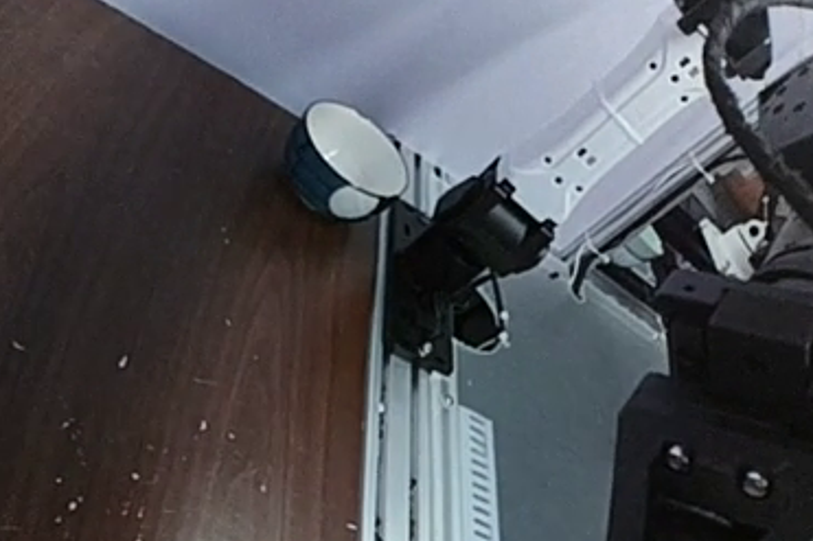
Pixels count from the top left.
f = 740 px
**Question:** Test: the blue bowl width greater than 0.25 meters?
**Answer:** no

**Question:** Distance of the blue bowl from the lens, in meters? Tell me briefly.
**Answer:** Somewhere near 0.632 meters.

